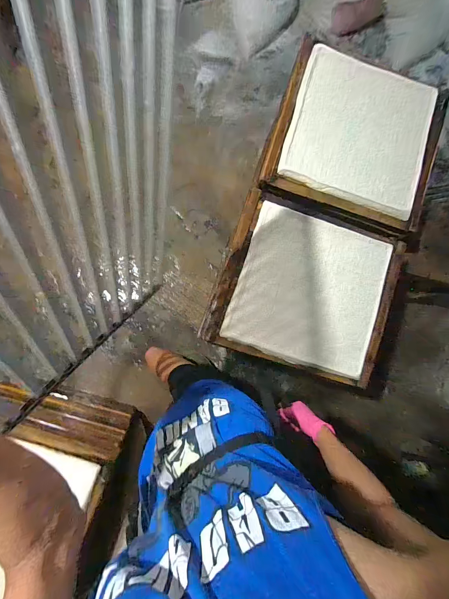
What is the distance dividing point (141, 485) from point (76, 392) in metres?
0.941

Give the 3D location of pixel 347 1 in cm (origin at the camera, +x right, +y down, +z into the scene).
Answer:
(67.9, -164.0, 157.1)

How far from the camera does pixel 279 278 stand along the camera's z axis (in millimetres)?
870

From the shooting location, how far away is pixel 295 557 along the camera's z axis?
19.9 cm

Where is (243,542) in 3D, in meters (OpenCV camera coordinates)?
(0.017, 0.208, 0.225)

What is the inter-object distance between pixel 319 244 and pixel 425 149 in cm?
50.8

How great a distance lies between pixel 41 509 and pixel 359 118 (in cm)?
126.7

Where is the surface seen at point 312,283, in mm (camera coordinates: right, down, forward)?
(283, -49, 879)

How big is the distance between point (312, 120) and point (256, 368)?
3.613 feet

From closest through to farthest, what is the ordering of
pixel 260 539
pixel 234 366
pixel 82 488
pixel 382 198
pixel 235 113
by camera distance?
pixel 260 539 < pixel 82 488 < pixel 382 198 < pixel 234 366 < pixel 235 113

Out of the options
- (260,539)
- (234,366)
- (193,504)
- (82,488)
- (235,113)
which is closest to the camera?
(260,539)

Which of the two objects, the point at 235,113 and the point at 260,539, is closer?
the point at 260,539

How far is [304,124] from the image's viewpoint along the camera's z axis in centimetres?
93.5

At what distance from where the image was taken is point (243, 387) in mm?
1413

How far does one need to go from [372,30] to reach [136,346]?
2338 millimetres

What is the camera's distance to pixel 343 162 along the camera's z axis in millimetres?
934

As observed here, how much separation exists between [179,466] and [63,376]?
0.263 m

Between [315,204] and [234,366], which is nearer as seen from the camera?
[315,204]

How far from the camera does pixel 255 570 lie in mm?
201

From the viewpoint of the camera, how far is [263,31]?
155.1 cm

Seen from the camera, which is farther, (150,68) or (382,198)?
(382,198)

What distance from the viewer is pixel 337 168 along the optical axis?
92.6cm

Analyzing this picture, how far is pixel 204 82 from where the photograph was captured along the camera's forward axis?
1537mm
